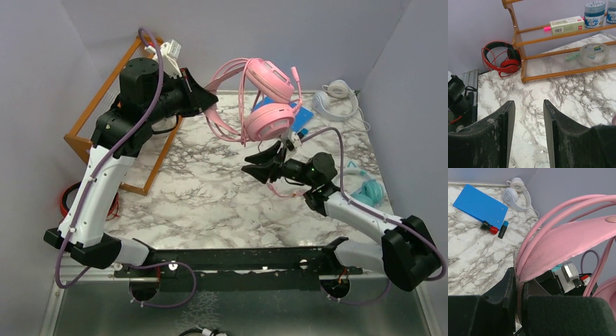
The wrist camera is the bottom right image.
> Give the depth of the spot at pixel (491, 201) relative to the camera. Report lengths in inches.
The spot at pixel (491, 201) sits about 27.7 inches away.
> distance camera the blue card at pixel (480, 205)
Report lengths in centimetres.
Looks like 65.7 centimetres.
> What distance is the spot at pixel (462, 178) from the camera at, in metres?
Close to 0.632 metres.
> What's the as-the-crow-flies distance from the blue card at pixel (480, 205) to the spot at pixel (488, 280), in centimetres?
Straight line: 36.4 centimetres.
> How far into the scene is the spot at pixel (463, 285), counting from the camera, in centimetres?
The depth is 50.7 centimetres.
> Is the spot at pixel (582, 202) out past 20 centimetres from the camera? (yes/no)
No
